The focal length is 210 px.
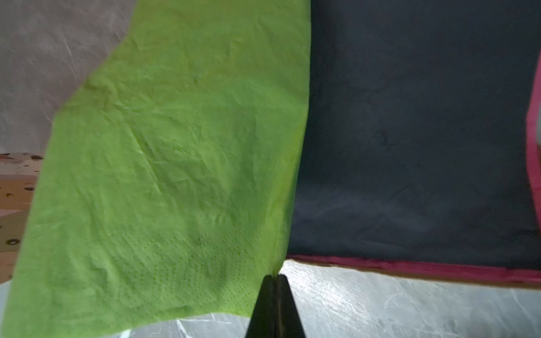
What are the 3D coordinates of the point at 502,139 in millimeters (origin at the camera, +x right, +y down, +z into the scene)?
(131, -15, 116)

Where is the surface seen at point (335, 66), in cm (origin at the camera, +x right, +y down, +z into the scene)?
(4.3, -6.3, 13.6)

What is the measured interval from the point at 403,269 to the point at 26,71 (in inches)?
20.42

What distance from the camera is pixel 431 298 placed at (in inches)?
6.53

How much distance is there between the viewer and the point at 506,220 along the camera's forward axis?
0.385 feet

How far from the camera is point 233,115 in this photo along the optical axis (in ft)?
0.43

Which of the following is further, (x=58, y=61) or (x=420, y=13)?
(x=58, y=61)

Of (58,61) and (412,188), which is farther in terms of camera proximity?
(58,61)

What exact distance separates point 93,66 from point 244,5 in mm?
250

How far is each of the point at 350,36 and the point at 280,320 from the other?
149mm

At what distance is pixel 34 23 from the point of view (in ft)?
1.00

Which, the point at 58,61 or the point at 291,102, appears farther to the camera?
the point at 58,61

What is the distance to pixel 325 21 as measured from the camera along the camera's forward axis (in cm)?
13.7

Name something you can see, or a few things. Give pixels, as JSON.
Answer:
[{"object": "green napkin", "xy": [176, 162]}]

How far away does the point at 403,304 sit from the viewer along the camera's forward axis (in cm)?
17.3

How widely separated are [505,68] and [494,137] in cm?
3.6

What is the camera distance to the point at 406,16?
0.12 metres

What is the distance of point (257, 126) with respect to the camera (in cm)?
13.4
